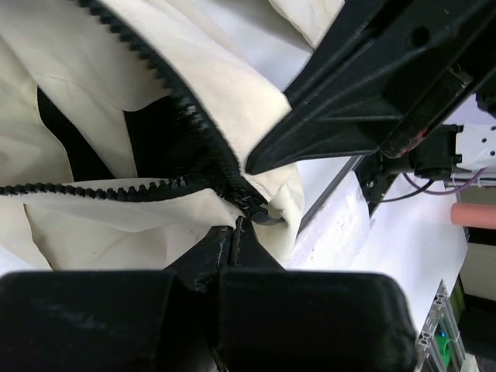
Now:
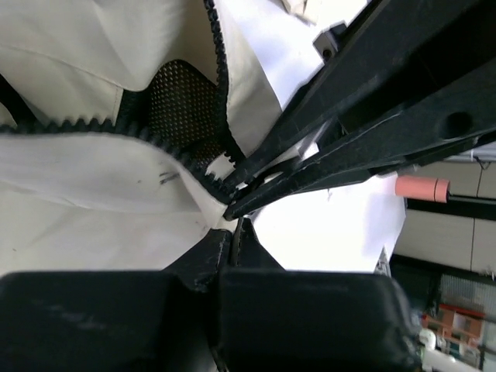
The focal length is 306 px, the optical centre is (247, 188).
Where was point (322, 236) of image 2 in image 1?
[365, 263]
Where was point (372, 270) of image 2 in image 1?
[429, 304]
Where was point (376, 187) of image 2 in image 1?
[426, 215]
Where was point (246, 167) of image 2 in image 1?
moved
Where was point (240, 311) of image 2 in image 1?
on the gripper
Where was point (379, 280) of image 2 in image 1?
on the gripper
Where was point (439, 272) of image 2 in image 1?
out of view
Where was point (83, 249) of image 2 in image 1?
[147, 257]
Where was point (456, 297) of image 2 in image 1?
out of view
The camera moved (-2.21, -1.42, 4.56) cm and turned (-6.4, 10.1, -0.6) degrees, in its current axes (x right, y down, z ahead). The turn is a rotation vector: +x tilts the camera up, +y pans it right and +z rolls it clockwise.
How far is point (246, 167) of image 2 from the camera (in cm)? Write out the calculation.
In image 1: it moved, so can't triangulate
Depth by eye ≈ 12.2 cm
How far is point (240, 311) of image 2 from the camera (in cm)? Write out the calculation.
In image 1: it moves with the camera, so can't triangulate
Depth by eye ≈ 3.2 cm
